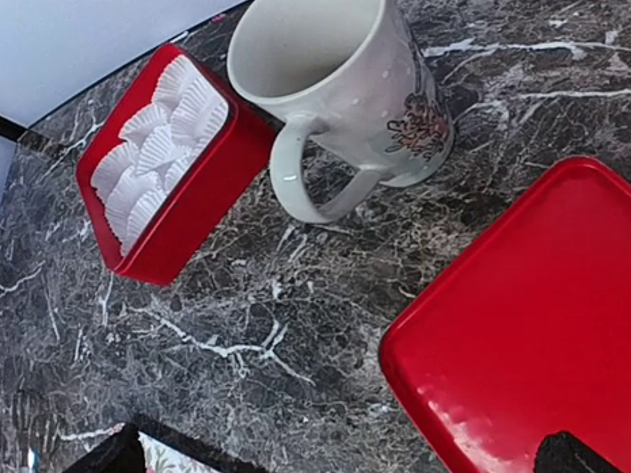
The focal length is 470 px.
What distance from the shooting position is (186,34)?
565 mm

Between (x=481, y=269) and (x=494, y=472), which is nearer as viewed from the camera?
(x=494, y=472)

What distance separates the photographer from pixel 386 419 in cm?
27.8

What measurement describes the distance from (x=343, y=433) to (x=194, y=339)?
15.9 centimetres

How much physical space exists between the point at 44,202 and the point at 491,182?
0.65 meters

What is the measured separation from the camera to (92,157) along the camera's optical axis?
48.3cm

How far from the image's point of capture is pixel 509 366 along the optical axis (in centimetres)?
24.5

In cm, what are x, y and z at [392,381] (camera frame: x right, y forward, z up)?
(4.7, 27.3, -8.9)

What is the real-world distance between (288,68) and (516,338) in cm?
20.4

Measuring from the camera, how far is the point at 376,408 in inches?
11.16

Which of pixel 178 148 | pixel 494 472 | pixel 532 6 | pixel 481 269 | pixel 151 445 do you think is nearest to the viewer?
pixel 494 472

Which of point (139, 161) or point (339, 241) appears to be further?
point (139, 161)

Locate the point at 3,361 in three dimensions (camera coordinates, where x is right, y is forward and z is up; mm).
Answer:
(-496, 608, -197)

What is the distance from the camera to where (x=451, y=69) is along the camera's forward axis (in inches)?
12.53

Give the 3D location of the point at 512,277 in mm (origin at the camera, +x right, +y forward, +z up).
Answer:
(116, 257, -24)

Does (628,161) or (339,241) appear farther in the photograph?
(339,241)

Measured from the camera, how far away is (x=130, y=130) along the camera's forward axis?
47.6cm

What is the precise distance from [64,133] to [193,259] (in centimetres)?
43.3

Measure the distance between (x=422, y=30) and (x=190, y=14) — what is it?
0.34 m

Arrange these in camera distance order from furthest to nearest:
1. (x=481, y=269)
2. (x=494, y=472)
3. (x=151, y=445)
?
(x=151, y=445) → (x=481, y=269) → (x=494, y=472)

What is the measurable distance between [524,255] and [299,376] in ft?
0.57

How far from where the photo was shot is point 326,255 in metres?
0.34

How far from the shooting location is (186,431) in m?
0.36
